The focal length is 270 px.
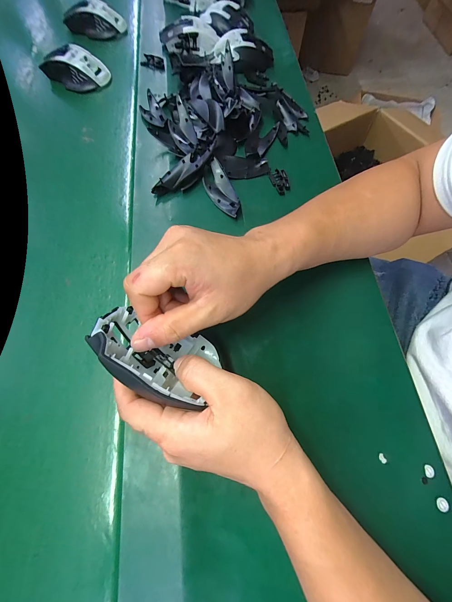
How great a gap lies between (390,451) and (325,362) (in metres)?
0.099

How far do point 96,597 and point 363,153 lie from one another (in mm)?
1287

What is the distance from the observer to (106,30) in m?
0.490

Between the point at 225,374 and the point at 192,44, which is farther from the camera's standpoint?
the point at 192,44

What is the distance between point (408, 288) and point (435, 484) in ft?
0.876

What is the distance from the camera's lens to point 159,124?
15.23 inches

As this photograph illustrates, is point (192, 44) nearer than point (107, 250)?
No

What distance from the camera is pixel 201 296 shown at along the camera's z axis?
20.9 cm

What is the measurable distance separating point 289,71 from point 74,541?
0.706 m

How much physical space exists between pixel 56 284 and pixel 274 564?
13.84 inches

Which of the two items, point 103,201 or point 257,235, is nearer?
point 257,235

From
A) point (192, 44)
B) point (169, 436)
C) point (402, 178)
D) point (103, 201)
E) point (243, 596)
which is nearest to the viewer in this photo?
point (169, 436)

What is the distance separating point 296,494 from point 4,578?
0.249 meters

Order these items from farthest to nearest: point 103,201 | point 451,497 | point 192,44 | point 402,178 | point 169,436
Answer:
point 192,44 → point 103,201 → point 402,178 → point 451,497 → point 169,436

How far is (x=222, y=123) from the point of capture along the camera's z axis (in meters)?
0.377

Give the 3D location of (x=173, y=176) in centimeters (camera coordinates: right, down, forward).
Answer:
(-7.0, -16.7, 35.7)

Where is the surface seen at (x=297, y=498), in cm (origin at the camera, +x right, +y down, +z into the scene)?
(5.0, 13.6, 18.4)

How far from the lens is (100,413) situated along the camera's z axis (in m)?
0.261

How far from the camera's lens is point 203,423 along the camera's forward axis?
0.612 feet

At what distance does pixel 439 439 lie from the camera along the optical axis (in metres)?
0.289

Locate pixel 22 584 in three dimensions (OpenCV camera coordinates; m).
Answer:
(-0.165, 0.230, 0.216)

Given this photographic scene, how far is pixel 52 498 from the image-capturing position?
0.774 feet

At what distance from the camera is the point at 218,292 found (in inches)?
8.15
